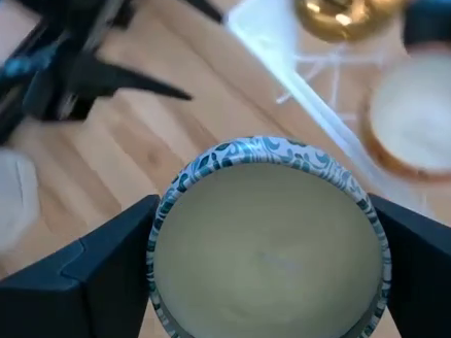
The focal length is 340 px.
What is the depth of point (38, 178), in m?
0.42
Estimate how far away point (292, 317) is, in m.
0.09
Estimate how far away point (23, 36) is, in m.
0.47
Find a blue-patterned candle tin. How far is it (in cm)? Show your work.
Location: (268, 245)
Edges: (148, 240), (387, 240)
Apparent size = 387 − 148 = 239 px
True size ≈ 5.9 cm
Distance from the camera = focal length × true size / apparent size = 340 × 5.9 / 239 = 8.4 cm
